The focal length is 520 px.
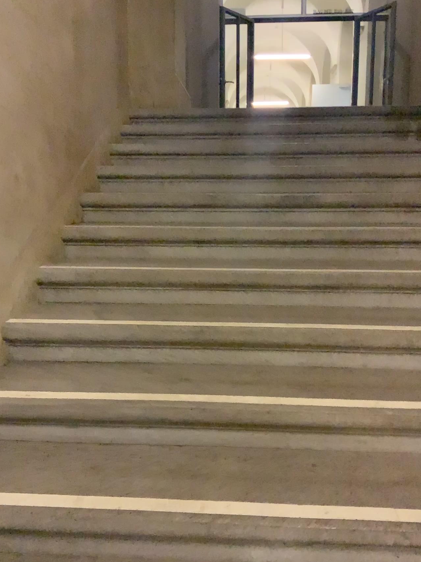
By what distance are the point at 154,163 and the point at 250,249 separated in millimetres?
1036

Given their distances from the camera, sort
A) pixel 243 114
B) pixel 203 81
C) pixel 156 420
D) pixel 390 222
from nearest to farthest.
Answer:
pixel 156 420 → pixel 390 222 → pixel 243 114 → pixel 203 81

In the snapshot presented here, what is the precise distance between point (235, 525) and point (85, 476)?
45 cm

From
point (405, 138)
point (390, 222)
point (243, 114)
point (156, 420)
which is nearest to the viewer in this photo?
point (156, 420)

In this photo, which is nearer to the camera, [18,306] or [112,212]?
[18,306]

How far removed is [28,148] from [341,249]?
4.72ft

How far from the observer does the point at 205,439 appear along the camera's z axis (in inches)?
64.7

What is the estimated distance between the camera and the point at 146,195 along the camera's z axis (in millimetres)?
2841

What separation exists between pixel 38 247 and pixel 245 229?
98cm

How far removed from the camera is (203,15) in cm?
484

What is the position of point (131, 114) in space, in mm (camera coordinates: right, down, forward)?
(-567, -1204, 3741)

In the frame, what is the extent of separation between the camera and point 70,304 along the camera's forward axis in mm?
2167

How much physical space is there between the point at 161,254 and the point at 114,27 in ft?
6.04

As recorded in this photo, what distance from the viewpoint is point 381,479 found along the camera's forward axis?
1472mm

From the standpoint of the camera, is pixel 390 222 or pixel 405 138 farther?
pixel 405 138

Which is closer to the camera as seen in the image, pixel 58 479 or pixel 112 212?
pixel 58 479

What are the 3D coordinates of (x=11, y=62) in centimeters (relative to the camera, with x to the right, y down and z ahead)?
(-76, -83, 197)

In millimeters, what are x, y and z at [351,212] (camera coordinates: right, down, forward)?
(713, -346, 2642)

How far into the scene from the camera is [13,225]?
2018mm

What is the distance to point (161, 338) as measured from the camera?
194cm

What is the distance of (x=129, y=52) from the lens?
11.9 ft

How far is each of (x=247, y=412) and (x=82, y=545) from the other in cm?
58

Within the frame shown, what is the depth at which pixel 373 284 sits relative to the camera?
7.19 ft
